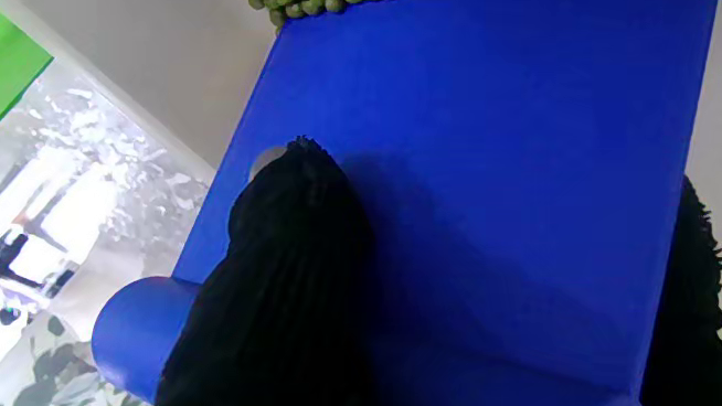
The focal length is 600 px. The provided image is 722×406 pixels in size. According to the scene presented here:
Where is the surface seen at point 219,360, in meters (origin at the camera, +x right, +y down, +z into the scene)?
(-0.015, 0.017, 0.068)

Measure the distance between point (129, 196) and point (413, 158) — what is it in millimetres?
379

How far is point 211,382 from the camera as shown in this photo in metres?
0.07

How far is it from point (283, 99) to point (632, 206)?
8.9 cm

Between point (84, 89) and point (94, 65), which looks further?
point (84, 89)

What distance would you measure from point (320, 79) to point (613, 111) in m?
0.07

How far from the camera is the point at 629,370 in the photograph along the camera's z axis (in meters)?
0.07

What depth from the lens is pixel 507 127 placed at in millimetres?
98

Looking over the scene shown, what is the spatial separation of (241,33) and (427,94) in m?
0.09

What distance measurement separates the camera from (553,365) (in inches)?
3.02

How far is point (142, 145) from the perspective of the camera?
1.110ft

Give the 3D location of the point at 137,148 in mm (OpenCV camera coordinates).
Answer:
(-119, -29, 346)

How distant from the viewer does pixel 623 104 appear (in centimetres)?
8.6

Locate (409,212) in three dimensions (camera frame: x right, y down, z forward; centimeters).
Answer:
(0.9, 0.2, 10.3)

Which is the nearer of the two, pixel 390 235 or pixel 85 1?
pixel 390 235

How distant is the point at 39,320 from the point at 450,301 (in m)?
1.26

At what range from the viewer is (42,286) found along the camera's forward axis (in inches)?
48.33

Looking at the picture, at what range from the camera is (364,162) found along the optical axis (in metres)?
0.12

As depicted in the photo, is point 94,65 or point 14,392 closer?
point 94,65

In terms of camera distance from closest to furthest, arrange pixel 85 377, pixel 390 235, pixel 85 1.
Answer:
1. pixel 390 235
2. pixel 85 1
3. pixel 85 377

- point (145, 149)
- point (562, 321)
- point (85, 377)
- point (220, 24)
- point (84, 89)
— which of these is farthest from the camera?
point (85, 377)

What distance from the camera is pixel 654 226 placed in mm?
76

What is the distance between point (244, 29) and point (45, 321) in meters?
1.16
